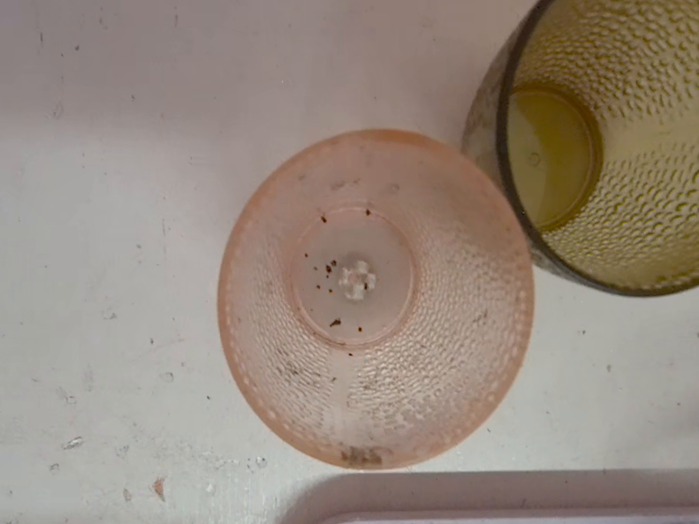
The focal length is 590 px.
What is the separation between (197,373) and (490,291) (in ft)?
0.362

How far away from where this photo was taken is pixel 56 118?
204mm

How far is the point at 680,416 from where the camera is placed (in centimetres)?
22.5

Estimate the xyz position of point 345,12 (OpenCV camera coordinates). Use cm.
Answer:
(-0.2, -7.5, 20.9)

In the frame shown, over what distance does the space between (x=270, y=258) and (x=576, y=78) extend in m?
0.119

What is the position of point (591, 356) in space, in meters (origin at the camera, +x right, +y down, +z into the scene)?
(0.090, 0.034, 0.221)

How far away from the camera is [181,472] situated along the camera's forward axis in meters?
0.213

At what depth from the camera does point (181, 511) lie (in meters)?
0.214

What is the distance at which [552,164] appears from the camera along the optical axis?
0.211 metres

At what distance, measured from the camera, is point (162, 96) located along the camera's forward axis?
206mm

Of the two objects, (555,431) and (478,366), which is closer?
(478,366)

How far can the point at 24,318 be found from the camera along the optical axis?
20.6cm

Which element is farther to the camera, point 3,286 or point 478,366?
point 3,286

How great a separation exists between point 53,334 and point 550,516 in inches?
7.62

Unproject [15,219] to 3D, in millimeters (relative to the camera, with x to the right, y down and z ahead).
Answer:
(-114, -12, 204)

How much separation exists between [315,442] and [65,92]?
140 millimetres

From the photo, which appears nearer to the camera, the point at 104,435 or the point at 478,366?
the point at 478,366

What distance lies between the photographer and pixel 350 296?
213 mm

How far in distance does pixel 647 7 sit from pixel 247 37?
11.8 cm

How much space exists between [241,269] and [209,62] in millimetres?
95

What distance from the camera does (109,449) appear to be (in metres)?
0.210
